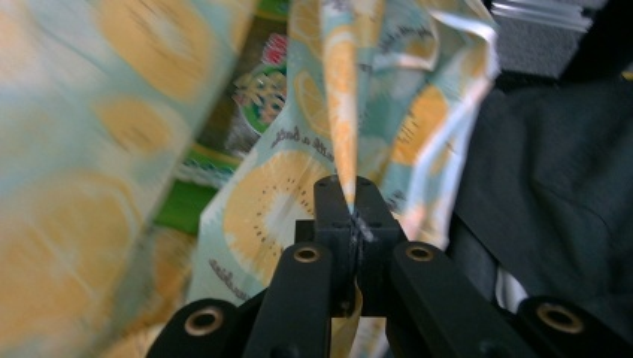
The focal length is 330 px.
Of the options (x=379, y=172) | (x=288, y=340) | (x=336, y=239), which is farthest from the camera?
(x=379, y=172)

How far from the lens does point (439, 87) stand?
0.144 meters

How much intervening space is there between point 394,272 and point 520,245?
176mm

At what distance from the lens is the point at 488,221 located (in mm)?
213

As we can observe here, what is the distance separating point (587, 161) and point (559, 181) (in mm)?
21

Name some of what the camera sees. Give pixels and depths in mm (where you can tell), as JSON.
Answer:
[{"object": "dark sleeve", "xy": [553, 185], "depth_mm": 212}, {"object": "packet", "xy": [257, 96]}]

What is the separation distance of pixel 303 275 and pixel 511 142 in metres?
0.229

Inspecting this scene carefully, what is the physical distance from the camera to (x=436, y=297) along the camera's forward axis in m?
0.057

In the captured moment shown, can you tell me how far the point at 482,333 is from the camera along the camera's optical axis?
4.9 centimetres

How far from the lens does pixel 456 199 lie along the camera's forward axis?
0.724 ft

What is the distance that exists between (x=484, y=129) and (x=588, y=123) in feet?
0.212

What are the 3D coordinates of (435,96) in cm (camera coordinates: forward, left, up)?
(14.3, -5.2, 3.7)

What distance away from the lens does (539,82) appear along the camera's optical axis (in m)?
0.269

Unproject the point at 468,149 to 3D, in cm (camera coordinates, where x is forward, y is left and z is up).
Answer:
(23.6, -11.1, 2.2)

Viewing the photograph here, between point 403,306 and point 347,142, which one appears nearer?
point 403,306

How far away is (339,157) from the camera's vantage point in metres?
0.097

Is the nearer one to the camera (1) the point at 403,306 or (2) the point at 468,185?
(1) the point at 403,306

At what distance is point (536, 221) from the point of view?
0.208 m
